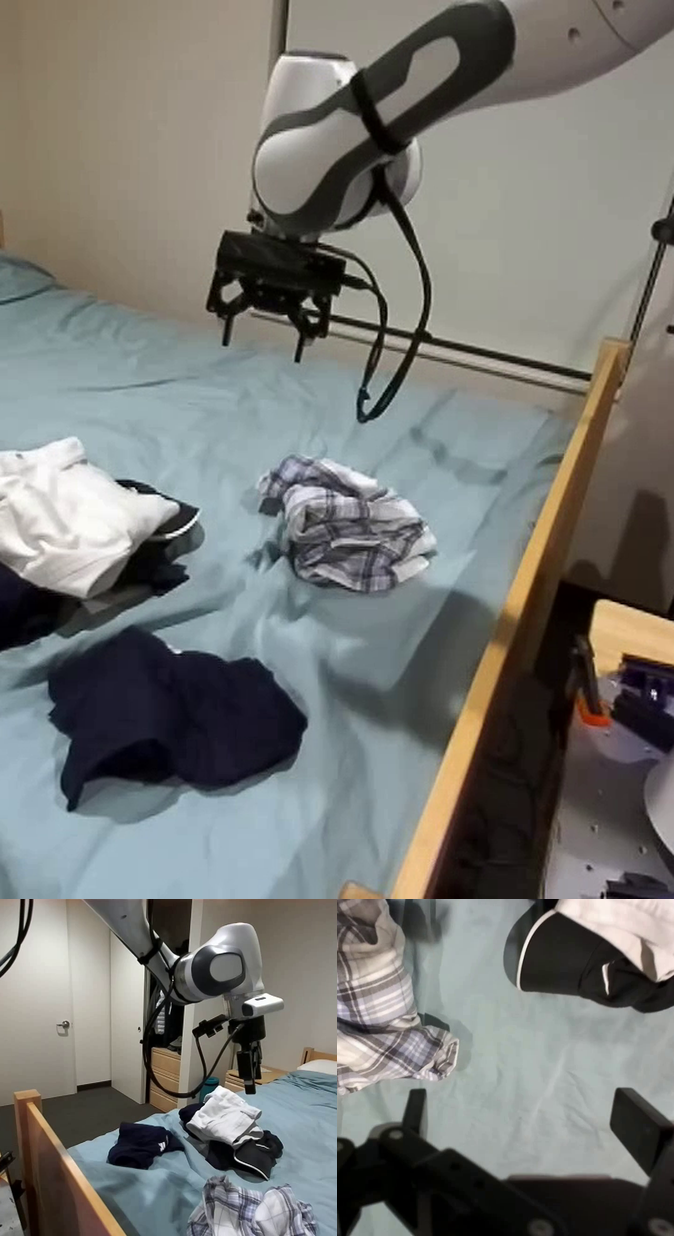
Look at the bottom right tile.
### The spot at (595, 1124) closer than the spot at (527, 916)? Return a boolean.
False

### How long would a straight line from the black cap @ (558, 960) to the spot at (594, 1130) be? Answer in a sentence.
A straight line from the black cap @ (558, 960) to the spot at (594, 1130) would be 36.9cm long.

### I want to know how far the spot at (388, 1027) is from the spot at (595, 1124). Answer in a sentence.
The straight-line distance between the spot at (388, 1027) and the spot at (595, 1124) is 42.5cm.

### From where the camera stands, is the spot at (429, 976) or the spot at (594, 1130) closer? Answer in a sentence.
Comparing the spot at (429, 976) and the spot at (594, 1130), the smaller distance from the camera belongs to the spot at (429, 976).

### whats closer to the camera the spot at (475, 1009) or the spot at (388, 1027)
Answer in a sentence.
Looking at the spot at (475, 1009) and the spot at (388, 1027), what sits nearer the lens is the spot at (388, 1027).

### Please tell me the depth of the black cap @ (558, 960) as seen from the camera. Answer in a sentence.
The camera is separated from the black cap @ (558, 960) by 40.0cm.

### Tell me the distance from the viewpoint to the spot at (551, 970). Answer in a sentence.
In this image, the depth of the spot at (551, 970) is roughly 41.3cm.

